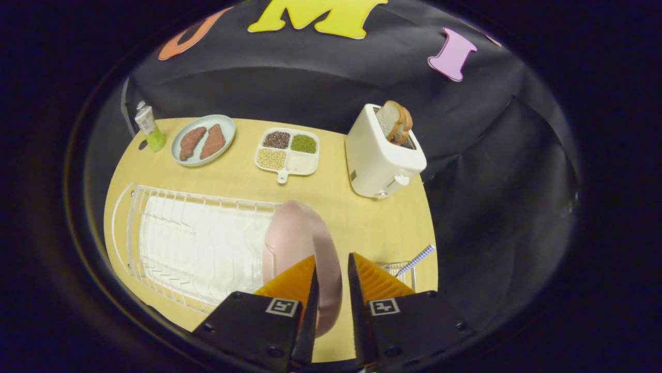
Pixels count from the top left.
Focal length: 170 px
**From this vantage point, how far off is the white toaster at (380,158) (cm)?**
32.2 centimetres

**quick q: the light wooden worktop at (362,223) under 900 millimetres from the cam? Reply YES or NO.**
YES

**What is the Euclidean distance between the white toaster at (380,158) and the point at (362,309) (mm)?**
305 millimetres

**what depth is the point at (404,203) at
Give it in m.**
0.479 metres

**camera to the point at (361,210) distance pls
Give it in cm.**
42.3 centimetres

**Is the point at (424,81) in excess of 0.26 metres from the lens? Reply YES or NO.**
YES

